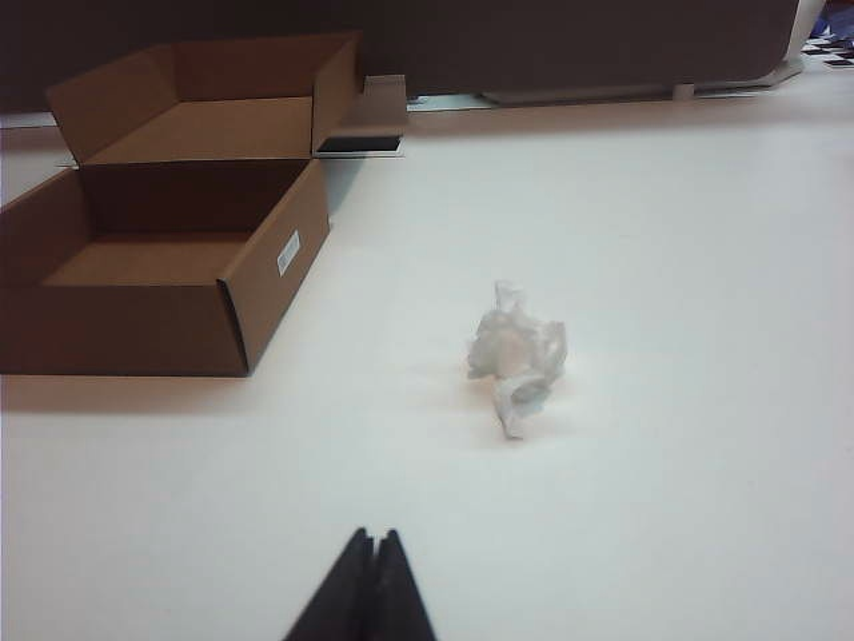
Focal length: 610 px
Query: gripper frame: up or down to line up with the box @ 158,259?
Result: Down.
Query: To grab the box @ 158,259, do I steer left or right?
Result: Left.
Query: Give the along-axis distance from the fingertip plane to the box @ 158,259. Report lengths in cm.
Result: 35 cm.
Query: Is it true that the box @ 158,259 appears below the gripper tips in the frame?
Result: No.
